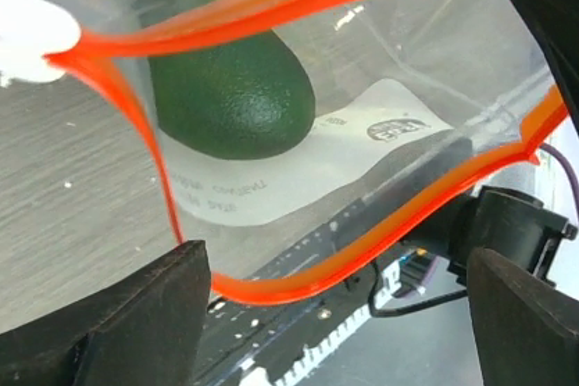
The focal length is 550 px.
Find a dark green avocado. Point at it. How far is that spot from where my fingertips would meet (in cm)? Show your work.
Where the fingertips would meet: pixel (336, 254), depth ~ 14.9 cm
Dark green avocado: pixel (238, 100), depth ~ 21.0 cm
Ahead = object depth - fingertip depth = 21.0 - 14.9 = 6.1 cm
Right of the fingertips ~ -3.9 cm
Down from the fingertips ~ -5.2 cm
Distance = sqrt(ahead**2 + right**2 + down**2) = sqrt(6.1**2 + (-3.9)**2 + (-5.2)**2) = 8.9 cm
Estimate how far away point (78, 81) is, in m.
0.283
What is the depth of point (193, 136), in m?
0.221
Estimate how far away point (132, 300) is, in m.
0.099
